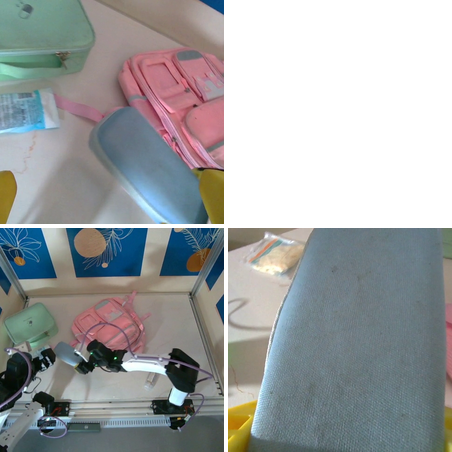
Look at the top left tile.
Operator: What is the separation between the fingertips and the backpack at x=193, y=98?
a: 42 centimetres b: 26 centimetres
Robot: a
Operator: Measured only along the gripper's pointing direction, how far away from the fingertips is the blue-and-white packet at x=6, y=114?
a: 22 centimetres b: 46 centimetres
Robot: a
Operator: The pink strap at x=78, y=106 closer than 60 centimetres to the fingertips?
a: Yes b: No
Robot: a
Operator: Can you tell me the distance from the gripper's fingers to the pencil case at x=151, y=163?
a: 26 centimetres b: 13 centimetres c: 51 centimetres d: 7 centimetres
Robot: b
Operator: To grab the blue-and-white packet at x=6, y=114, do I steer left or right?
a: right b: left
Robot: b
